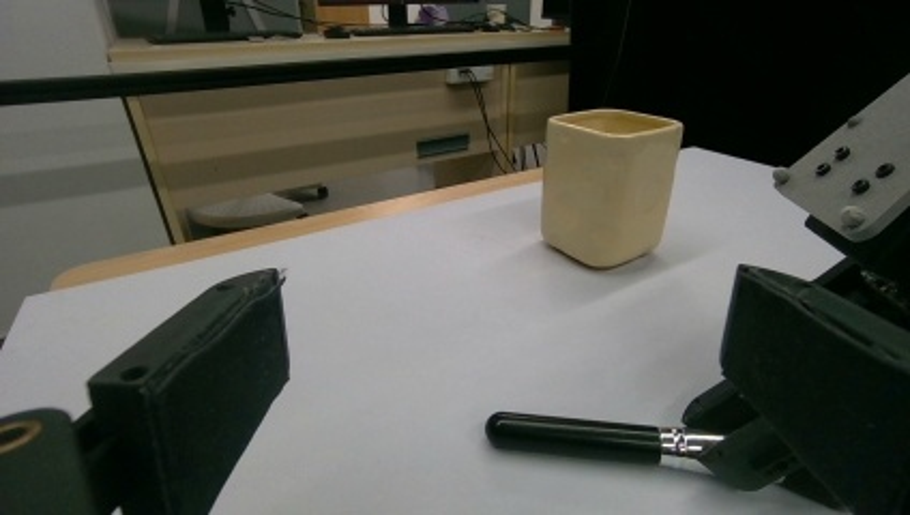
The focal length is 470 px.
the cup - width: 99 millimetres.
range the brush at (569, 436) to the cup at (610, 187): 191 millimetres.
